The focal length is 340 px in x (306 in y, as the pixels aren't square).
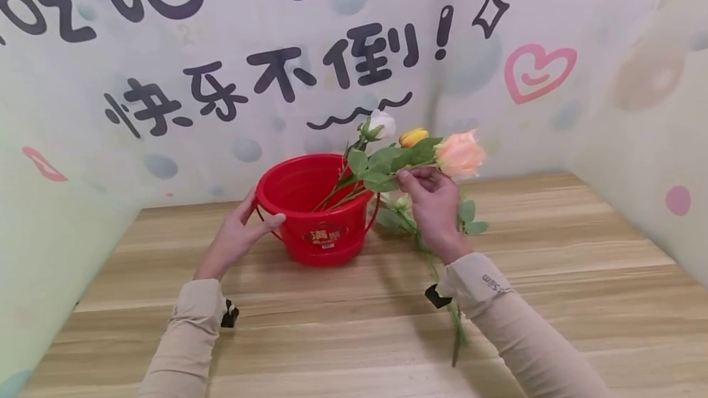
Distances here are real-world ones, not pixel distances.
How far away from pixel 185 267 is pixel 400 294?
15.77 inches

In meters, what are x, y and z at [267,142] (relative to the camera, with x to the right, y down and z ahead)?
(-0.176, -0.126, 0.686)

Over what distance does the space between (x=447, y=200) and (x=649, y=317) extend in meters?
0.35

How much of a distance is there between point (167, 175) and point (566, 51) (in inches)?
31.76

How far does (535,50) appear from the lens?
0.64m

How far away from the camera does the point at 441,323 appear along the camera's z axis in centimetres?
50.0

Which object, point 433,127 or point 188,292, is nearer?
point 188,292

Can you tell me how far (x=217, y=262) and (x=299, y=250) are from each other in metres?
0.15

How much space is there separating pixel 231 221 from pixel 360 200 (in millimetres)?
196

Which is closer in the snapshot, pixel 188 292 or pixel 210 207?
pixel 188 292

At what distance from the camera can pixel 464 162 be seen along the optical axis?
44.2cm

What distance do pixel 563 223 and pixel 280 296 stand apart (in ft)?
1.75

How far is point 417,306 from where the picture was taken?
52.8 cm

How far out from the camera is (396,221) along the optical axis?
66.8cm

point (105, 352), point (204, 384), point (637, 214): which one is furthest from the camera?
point (637, 214)

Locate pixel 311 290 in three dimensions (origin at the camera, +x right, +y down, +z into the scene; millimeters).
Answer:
(-73, 171, 567)

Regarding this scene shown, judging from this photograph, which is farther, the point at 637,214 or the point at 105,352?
the point at 637,214

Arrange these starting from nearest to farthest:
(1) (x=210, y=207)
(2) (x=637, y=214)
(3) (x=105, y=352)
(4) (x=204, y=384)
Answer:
(4) (x=204, y=384)
(3) (x=105, y=352)
(2) (x=637, y=214)
(1) (x=210, y=207)

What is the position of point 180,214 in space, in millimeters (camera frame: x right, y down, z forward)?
(-397, 40, 753)

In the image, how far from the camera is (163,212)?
2.491 feet

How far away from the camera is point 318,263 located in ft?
1.90

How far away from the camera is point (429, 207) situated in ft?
1.40

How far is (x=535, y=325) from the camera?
13.96 inches
